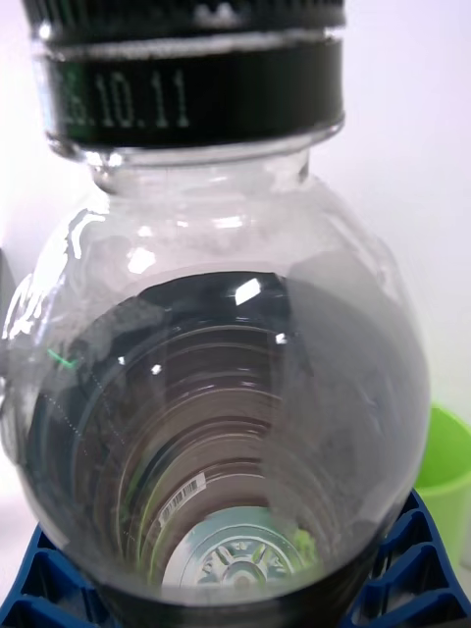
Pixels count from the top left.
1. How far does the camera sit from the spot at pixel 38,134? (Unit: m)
1.016 m
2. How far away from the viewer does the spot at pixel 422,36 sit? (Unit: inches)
14.6 in
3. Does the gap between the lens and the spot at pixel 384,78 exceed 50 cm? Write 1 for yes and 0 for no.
0
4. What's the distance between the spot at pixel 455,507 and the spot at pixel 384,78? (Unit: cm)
40.3 cm
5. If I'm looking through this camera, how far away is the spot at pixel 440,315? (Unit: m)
0.449 m
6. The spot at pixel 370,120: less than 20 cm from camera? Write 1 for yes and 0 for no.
0
